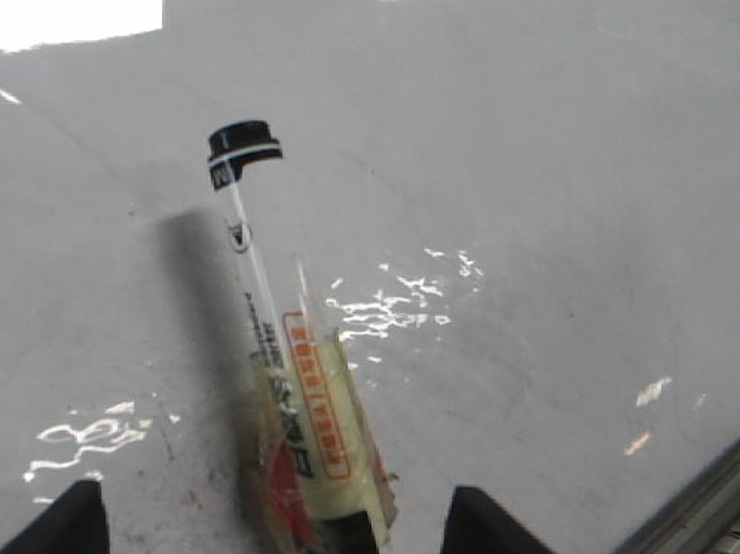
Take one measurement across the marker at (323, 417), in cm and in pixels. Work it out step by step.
True size ≈ 1.7 cm
Edges: (281, 431), (360, 406)
Size in pixels = √((360 - 281)² + (431 - 406)²) = 83 px
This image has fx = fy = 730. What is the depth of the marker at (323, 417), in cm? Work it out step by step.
Distance from the camera = focal length · true size / size in pixels = 730 · 1.7 / 83 = 15.0 cm
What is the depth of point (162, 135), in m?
0.17
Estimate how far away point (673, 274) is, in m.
0.28
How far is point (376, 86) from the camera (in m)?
0.21
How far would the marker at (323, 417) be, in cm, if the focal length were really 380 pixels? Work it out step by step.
Distance from the camera = focal length · true size / size in pixels = 380 · 1.7 / 83 = 7.8 cm
